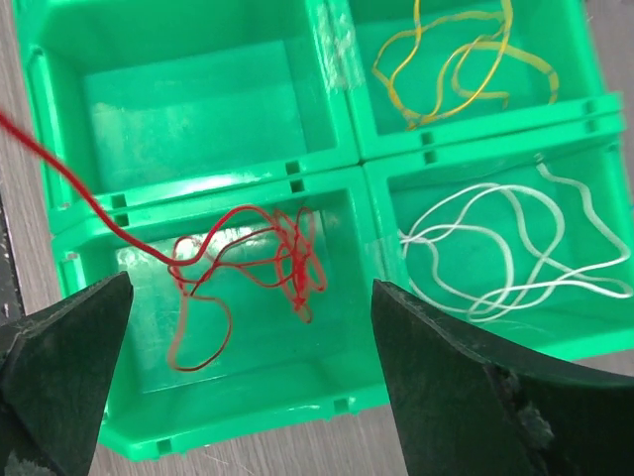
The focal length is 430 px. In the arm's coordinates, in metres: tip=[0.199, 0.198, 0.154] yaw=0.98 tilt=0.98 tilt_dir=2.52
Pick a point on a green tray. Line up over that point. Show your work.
Green tray: at (585, 324)
Spot straight below the gripper: (242, 284)
Error right in the image ≈ 0.190 m
Error up in the image ≈ -0.021 m
Image right, in the arm's axes = (cos(yaw), sin(yaw)) = (cos(0.98), sin(0.98)) = (0.557, 0.830)
Image up, in the arm's axes = (-sin(yaw), cos(yaw)) = (-0.830, 0.557)
Move = error right * image right + error up * image up = 0.190 * (0.557, 0.830) + (-0.021) * (-0.830, 0.557) = (0.123, 0.146) m
Goal = tip + move = (0.199, 0.198) + (0.123, 0.146) = (0.322, 0.344) m
Length of the move = sqrt(0.123^2 + 0.146^2) = 0.191 m
Lined up before moving (within 0.02 m)? 0.191 >= 0.02, so no
